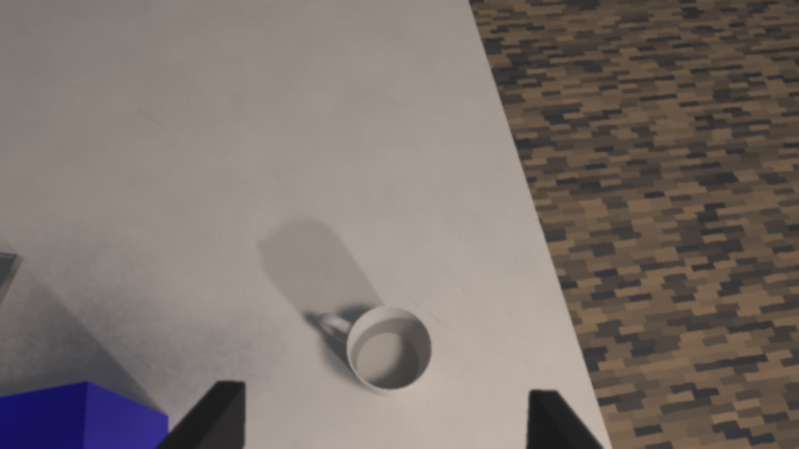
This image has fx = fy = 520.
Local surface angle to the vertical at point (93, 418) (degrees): 0 degrees
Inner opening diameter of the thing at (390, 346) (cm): 6.9 cm
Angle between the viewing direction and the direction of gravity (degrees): 28 degrees
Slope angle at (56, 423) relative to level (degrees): 0 degrees
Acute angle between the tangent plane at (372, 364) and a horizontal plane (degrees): 0 degrees
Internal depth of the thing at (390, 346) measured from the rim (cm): 5.8 cm
